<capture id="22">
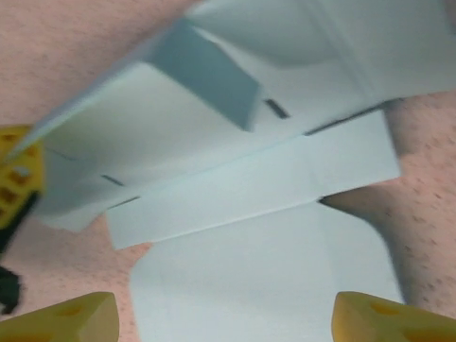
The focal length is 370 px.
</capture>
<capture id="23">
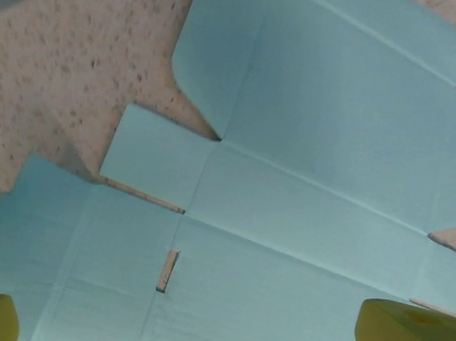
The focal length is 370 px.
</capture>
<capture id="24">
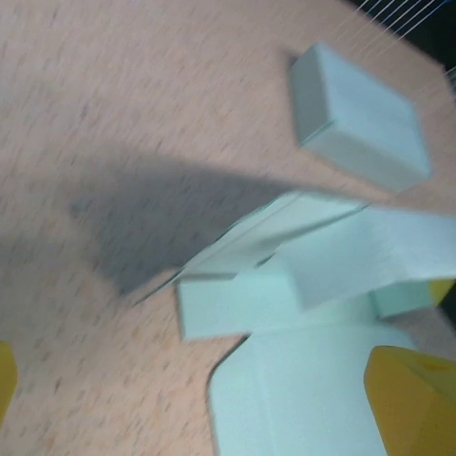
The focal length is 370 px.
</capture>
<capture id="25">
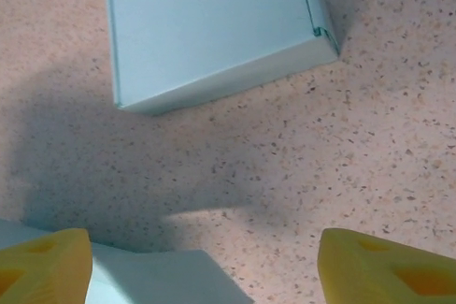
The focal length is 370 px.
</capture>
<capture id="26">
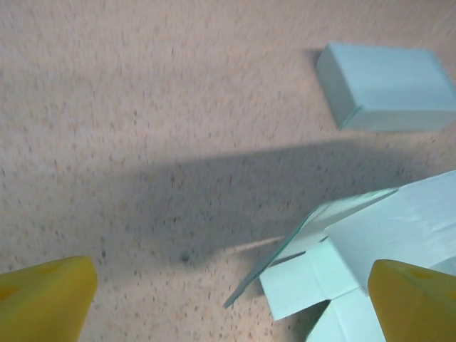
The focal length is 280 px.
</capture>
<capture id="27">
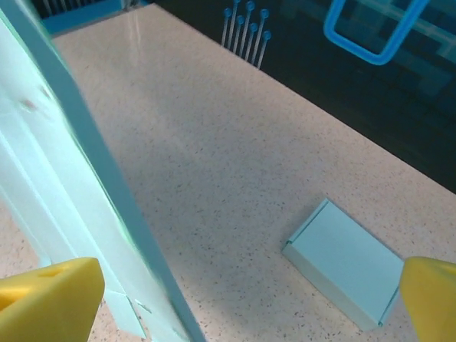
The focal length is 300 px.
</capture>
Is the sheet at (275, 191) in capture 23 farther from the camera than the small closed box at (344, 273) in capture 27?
no

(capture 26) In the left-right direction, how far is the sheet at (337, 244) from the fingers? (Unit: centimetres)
5.8 cm to the right

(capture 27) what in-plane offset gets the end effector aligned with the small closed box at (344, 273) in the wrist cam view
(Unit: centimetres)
12.8 cm to the right, 23.6 cm down

